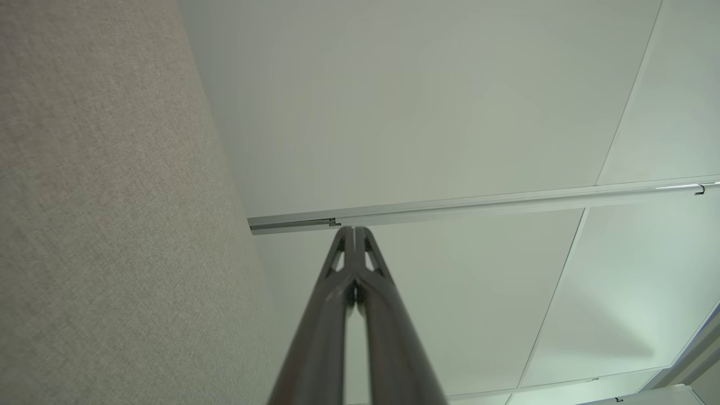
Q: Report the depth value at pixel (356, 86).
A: Measured from the camera, pixel (356, 86) is 0.611 meters away.
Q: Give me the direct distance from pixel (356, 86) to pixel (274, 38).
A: The 3D distance between pixel (356, 86) and pixel (274, 38) comes to 0.192 meters.
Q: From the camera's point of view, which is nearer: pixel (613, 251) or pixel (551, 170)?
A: Depth-wise, of pixel (613, 251) and pixel (551, 170), the nearer is pixel (551, 170).
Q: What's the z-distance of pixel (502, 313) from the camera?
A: Pixel (502, 313) appears at a camera distance of 0.982 meters.
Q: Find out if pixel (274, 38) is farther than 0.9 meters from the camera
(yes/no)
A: no
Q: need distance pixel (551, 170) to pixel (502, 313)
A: Measured in 3D, the distance from pixel (551, 170) to pixel (502, 313) is 0.536 meters.
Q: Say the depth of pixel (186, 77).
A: In this image, the depth of pixel (186, 77) is roughly 0.288 meters.
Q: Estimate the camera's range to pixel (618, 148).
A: Seen from the camera, pixel (618, 148) lies at a depth of 0.702 meters.
